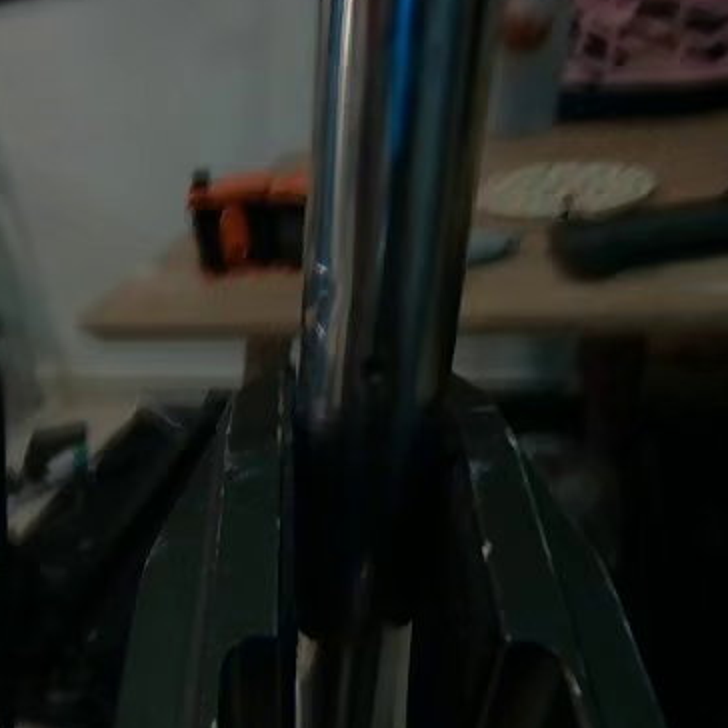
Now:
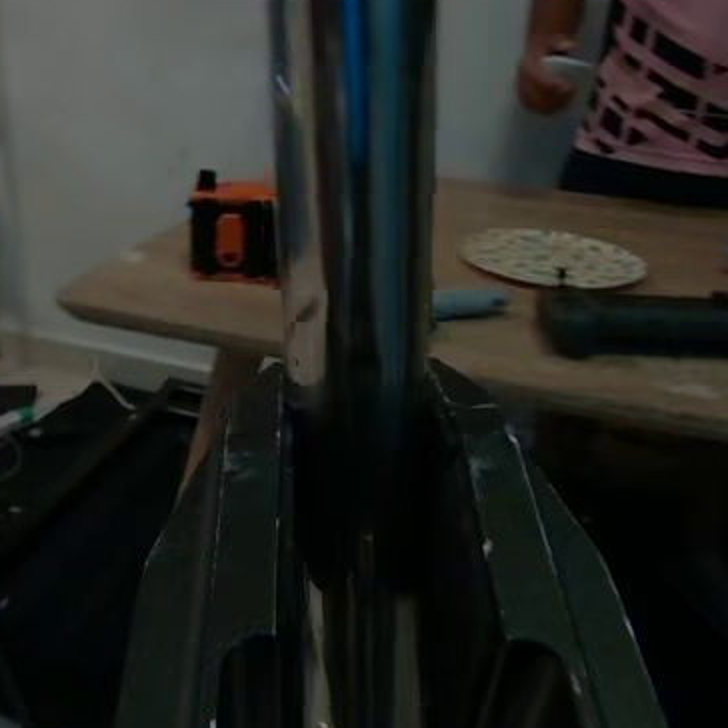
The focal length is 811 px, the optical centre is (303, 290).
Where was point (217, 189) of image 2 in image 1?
[212, 185]
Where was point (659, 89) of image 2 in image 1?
[636, 4]
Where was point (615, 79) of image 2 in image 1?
[591, 4]
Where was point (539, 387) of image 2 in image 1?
[564, 314]
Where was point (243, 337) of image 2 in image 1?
[263, 324]
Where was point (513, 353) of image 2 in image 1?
[532, 287]
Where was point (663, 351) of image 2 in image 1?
[684, 255]
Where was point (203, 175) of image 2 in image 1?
[196, 174]
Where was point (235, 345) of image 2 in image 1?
[257, 333]
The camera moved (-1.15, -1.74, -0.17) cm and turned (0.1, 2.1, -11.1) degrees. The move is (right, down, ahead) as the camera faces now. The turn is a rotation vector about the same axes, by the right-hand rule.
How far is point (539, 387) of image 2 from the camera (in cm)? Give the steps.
In image 1: (564, 314)
Lens distortion: small
Corrected for the turn = (564, 314) rotated by (-0.1, -2.1, 11.1) degrees = (522, 362)
Disparity in y = 362 − 387 = -25 px
Pixels from centre = 362 − 290 = 72 px
Depth = (focal length × move down − pixels from centre × move ahead) / disparity = (811 × (-1.74) − 72 × (-0.17)) / (-25) = (-1411.14 − (-12.24)) / (-25) = -1398.9 / (-25) = 56.0 cm
